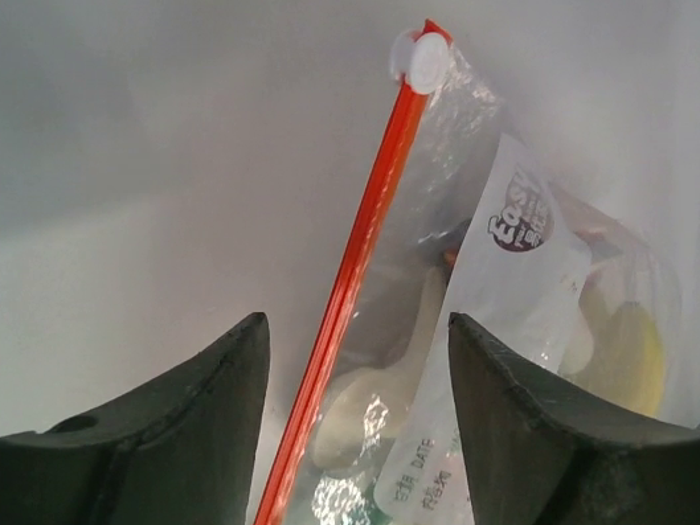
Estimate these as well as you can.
[INFO] farther object (the red zip strip at 368,220 | the surface at 495,364): the red zip strip at 368,220
[INFO] Euclidean distance the red zip strip at 368,220 to the surface at 357,485: 16 cm
[INFO] distance from camera to the surface at 357,485: 26 cm
[INFO] depth at the surface at 684,288: 44 cm
[INFO] distance camera to the surface at 568,209: 30 cm
[INFO] est. distance the surface at 494,368 to the surface at 684,288: 43 cm
[INFO] camera-to-surface at 631,76 distance: 31 cm
